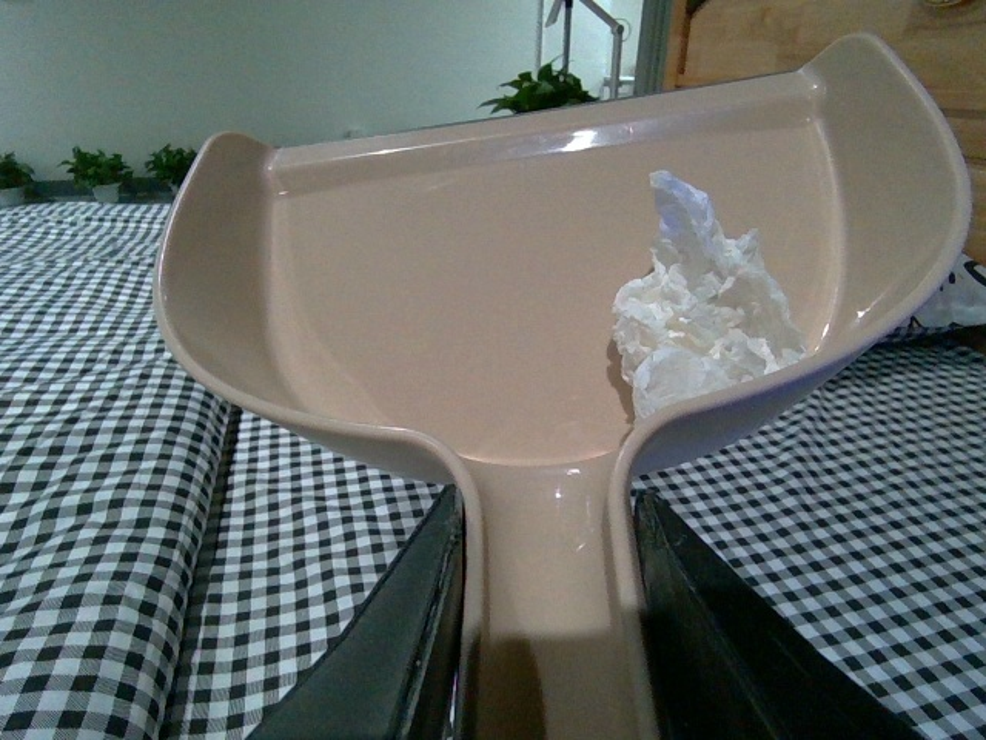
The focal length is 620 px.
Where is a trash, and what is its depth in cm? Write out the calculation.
Location: (701, 316)
Edges: (612, 310), (762, 254)
Size in the image = √((762 - 612)² + (310 - 254)²) = 160 px
Actual size ≈ 4.0 cm
Distance from the camera = focal length · actual size / size in the image = 620 · 4.0 / 160 = 15.5 cm
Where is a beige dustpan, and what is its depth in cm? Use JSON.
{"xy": [433, 278], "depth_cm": 19.7}
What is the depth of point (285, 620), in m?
0.453
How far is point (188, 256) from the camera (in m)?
0.179
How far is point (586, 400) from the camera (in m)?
0.166
